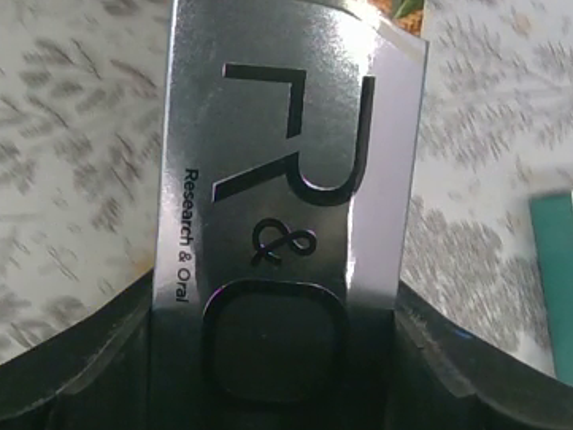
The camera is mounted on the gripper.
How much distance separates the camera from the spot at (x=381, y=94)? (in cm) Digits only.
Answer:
11.2
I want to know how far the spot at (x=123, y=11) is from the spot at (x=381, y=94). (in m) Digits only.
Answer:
0.251
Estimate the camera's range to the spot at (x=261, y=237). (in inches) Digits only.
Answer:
4.4
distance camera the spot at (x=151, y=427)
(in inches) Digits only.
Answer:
4.4
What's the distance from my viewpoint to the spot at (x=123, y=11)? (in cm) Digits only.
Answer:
32.4
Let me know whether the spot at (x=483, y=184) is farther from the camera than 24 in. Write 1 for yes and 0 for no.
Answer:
0
